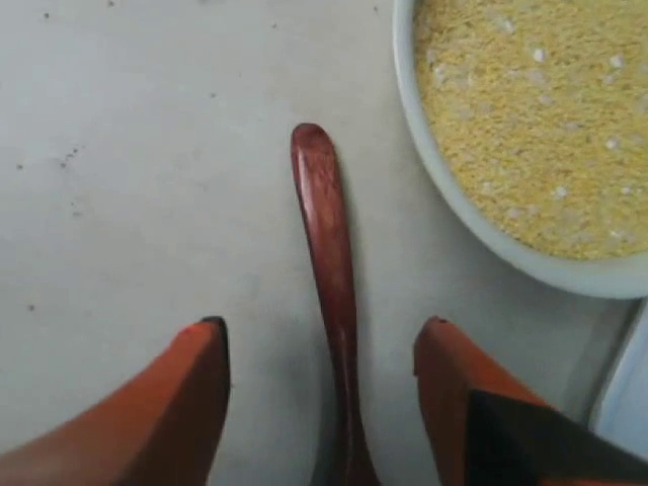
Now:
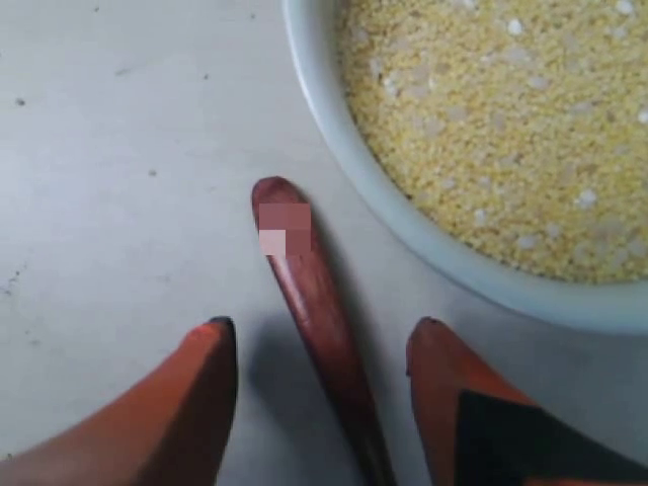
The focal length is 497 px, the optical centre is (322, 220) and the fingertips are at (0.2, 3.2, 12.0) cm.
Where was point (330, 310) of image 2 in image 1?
[339, 242]
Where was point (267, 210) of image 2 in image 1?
[305, 153]
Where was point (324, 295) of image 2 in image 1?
[337, 229]
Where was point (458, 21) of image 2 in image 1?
[498, 39]
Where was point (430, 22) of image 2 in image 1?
[477, 34]
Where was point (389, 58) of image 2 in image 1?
[440, 52]
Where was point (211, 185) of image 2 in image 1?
[258, 117]
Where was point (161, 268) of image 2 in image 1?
[199, 174]
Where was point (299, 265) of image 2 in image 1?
[322, 202]
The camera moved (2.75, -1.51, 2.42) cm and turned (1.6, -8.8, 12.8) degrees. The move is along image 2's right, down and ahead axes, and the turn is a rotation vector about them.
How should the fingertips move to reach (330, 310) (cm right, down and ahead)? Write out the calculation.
Same point in image 1: (339, 242)
Lens distortion: small
Without the rotation = (339, 242) rotated by (-1.6, 8.8, -12.8) degrees = (422, 243)
Parallax in x = 422 - 330 = 92 px
Pixels from centre = 422 - 322 = 100 px
Depth = (focal length * move right - pixels from centre * move ahead) / parallax = (497 * 2.75 - 100 * 2.42) / 92 = (1366.75 - 242) / 92 = 1124.75 / 92 = 12.2 cm
Right of the camera = (x - centre x) * depth / focal length = (330 - 322) * 12.2 / 497 = 0.2 cm
Down from the camera = (y - centre y) * depth / focal length = (310 - 220) * 12.2 / 497 = 2.2 cm
From the fingertips = (right, down, depth) - fingertips = (0.2, 2.2, 12.2) - (0.2, 3.2, 12.0) = (0.0, -1.0, 0.2) cm
Is that point where the fingertips would close? maybe
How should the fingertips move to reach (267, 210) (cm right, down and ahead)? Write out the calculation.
Same point in image 1: (305, 153)
Lens distortion: small
Without the rotation = (305, 153) rotated by (-1.6, 8.8, -12.8) degrees = (368, 164)
Parallax in x = 368 - 267 = 101 px
Pixels from centre = 368 - 322 = 46 px
Depth = (focal length * move right - pixels from centre * move ahead) / parallax = (497 * 2.75 - 46 * 2.42) / 101 = (1366.75 - 111.32) / 101 = 1255.43 / 101 = 12.4 cm
Right of the camera = (x - centre x) * depth / focal length = (267 - 322) * 12.4 / 497 = -1.4 cm
Down from the camera = (y - centre y) * depth / focal length = (210 - 220) * 12.4 / 497 = -0.2 cm
From the fingertips = (right, down, depth) - fingertips = (-1.4, -0.2, 12.4) - (0.2, 3.2, 12.0) = (-1.6, -3.4, 0.4) cm
Is that point where the fingertips would close? no
